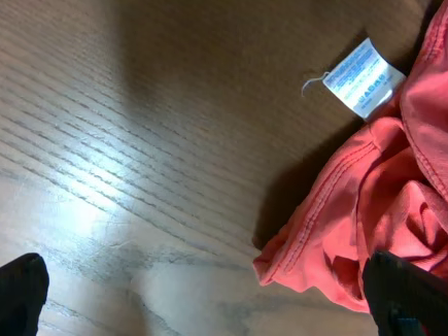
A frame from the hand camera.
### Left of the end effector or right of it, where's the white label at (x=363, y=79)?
Right

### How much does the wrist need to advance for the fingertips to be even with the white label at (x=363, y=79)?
11.7 centimeters

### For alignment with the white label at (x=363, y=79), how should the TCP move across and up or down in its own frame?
Right: 8.9 centimeters / up: 2.5 centimeters

